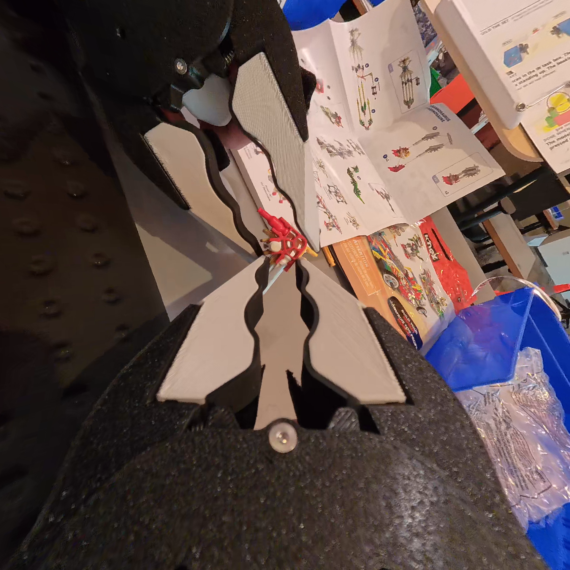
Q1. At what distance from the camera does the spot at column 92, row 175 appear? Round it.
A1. 6 inches.

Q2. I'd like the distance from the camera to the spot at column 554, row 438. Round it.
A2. 10 inches.

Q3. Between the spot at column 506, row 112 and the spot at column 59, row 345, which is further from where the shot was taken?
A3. The spot at column 506, row 112.

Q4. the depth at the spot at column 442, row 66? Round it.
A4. 59 inches.

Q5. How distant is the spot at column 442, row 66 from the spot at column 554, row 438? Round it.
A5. 83 inches.

